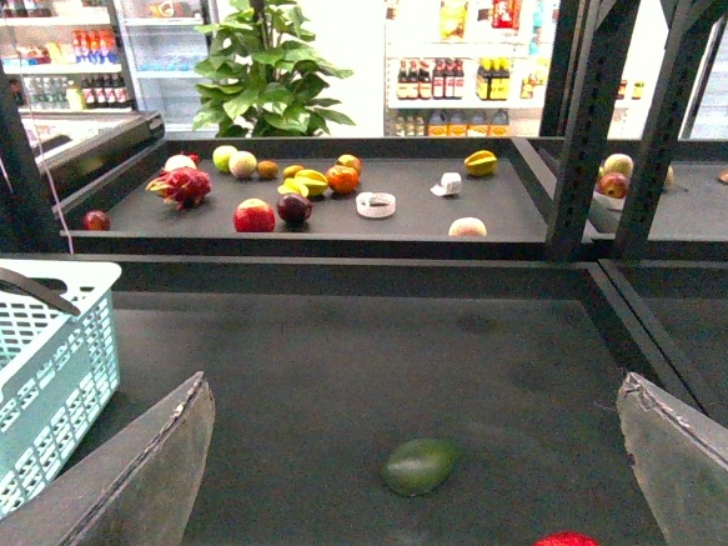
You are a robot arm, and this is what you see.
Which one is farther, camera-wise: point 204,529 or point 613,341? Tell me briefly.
The farther one is point 613,341.

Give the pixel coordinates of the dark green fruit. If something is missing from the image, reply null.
418,465

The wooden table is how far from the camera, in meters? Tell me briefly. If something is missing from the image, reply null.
null

